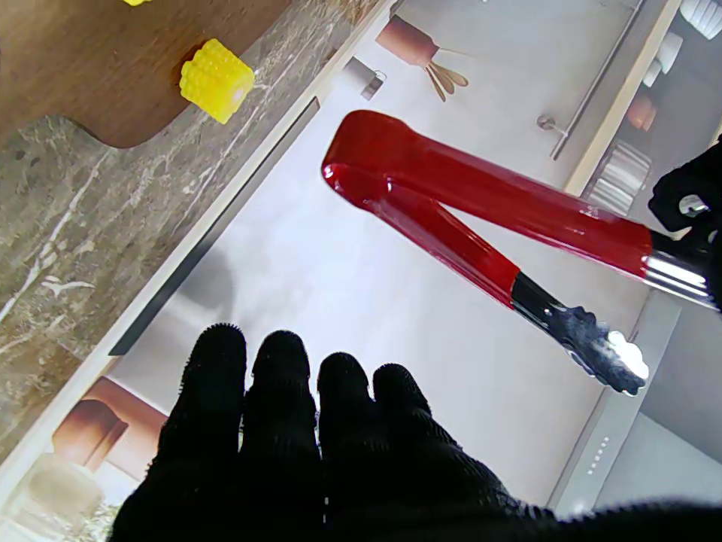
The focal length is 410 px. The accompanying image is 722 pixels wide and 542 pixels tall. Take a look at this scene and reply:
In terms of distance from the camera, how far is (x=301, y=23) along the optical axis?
1.413ft

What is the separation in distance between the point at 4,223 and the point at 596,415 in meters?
0.765

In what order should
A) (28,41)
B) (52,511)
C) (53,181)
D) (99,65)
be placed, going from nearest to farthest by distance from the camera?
(28,41), (99,65), (53,181), (52,511)

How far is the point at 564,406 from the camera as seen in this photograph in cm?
66.7

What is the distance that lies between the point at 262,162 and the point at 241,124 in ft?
0.437

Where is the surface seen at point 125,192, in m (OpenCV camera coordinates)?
(-0.193, -0.065, 0.347)

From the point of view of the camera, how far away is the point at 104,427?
54.5 centimetres

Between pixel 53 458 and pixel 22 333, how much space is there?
292 mm

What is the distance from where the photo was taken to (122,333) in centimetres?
51.3

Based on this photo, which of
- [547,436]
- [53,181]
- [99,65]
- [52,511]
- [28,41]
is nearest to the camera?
[28,41]

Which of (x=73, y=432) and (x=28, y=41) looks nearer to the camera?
(x=28, y=41)

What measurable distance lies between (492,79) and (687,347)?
597mm

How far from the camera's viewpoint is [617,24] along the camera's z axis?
2.661ft

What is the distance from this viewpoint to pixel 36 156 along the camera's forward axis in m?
0.246

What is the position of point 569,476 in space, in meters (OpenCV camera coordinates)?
(0.327, 0.320, 0.625)

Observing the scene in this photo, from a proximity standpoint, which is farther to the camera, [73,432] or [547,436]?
[547,436]

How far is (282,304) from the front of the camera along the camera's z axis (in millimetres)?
626

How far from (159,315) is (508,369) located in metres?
0.538

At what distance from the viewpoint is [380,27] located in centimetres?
70.9

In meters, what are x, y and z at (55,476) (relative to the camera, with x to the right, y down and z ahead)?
(-0.380, 0.257, 0.526)

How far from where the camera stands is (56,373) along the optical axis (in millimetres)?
423

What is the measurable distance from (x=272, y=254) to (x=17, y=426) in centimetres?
34.9

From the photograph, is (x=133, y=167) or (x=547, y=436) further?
(x=547, y=436)
